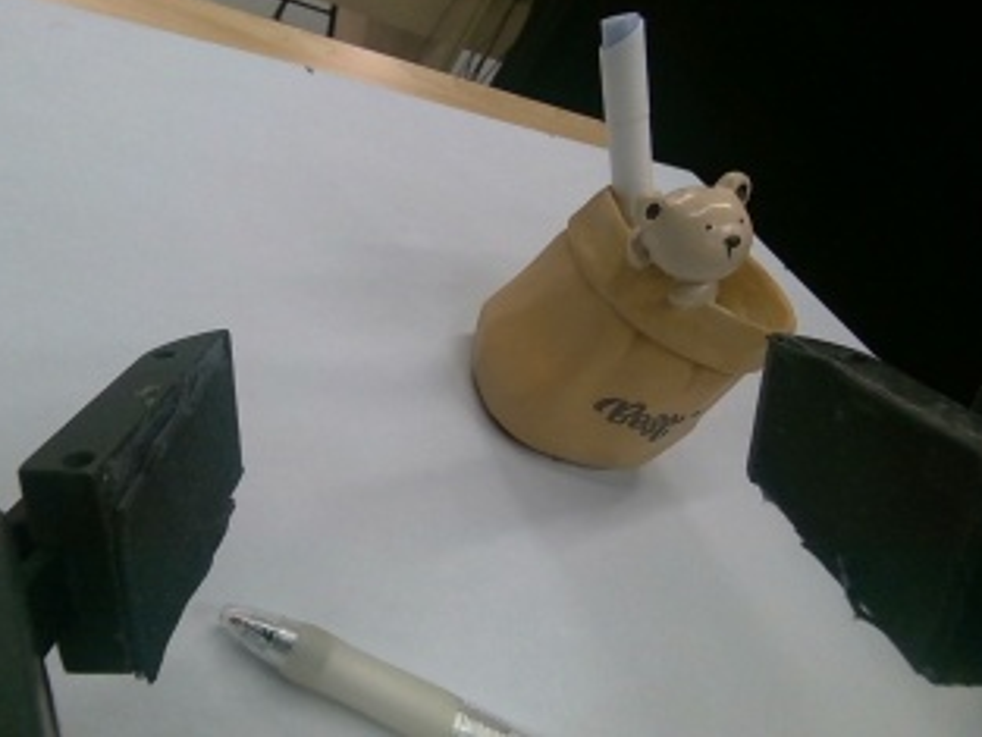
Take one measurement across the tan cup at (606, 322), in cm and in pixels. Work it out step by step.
Physical size ≈ 7.4 cm
Endpoints: (539, 255), (699, 415)
Size in pixels = √((699 - 539)² + (415 - 255)²) = 226 px
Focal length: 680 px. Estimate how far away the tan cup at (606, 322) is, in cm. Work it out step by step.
Depth = focal length × physical size / size in pixels = 680 × 7.4 / 226 = 22.3 cm
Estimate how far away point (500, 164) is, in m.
0.41
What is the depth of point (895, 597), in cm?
7.5
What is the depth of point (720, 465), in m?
0.29
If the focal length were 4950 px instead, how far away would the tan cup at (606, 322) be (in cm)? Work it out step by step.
Depth = focal length × physical size / size in pixels = 4950 × 7.4 / 226 = 162.1 cm
